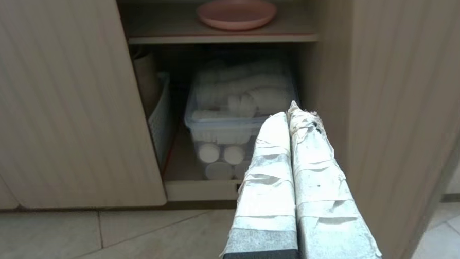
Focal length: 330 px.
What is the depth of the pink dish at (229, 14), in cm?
81.7
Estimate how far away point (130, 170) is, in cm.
85.7
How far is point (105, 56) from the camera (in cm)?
65.6
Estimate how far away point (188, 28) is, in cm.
80.2
